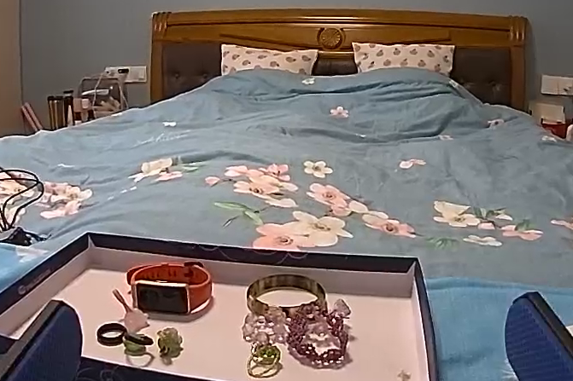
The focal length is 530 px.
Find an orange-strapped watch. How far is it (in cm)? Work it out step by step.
Position in the image: (171, 285)
Endpoints: (131, 289), (212, 287)
Apparent span = √((212 − 131)² + (289 − 287)²) = 81 px
Physical span ≈ 6.3 cm
Distance = focal length × physical span / apparent span = 530 × 6.3 / 81 = 41.2 cm
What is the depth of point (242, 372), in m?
0.31
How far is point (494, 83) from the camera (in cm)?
219.6
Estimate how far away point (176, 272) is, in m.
0.43
